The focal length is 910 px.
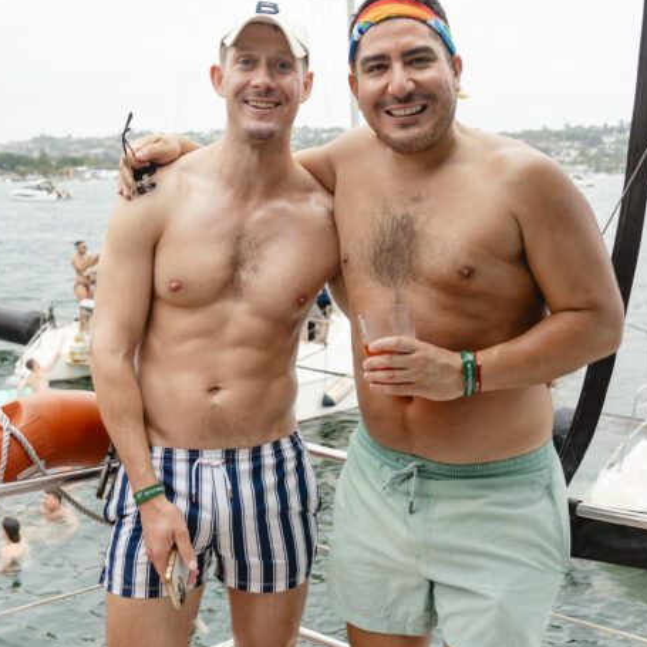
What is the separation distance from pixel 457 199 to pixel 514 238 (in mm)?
170

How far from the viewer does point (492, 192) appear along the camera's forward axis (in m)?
2.09

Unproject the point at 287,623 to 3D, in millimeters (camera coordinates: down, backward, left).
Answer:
(759, -2364, 90)

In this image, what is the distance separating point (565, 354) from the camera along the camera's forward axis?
2034mm

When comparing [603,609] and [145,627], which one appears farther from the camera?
[603,609]

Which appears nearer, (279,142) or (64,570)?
(279,142)

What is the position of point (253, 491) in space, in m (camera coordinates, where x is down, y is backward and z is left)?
(0.41, -2.28, 0.17)

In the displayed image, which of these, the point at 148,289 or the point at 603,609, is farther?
the point at 603,609

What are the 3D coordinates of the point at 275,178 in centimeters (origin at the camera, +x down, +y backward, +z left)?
(-38, -236, 13)

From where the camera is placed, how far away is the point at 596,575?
35.4 ft

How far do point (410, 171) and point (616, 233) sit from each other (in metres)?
1.00

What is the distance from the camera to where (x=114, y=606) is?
7.24 ft

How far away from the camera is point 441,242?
215 centimetres

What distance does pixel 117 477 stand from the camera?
238 cm

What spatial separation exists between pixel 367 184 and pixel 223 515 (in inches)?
35.1

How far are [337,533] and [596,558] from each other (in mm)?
822

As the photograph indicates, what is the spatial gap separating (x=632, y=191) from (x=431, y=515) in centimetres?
130

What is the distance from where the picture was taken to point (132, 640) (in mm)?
2192

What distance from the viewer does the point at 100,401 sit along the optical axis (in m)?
2.26

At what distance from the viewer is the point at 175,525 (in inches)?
86.1

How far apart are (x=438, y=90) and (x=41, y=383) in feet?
44.9

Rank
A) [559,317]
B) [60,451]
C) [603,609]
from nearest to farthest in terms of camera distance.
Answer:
[559,317], [60,451], [603,609]

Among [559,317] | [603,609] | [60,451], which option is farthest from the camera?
[603,609]
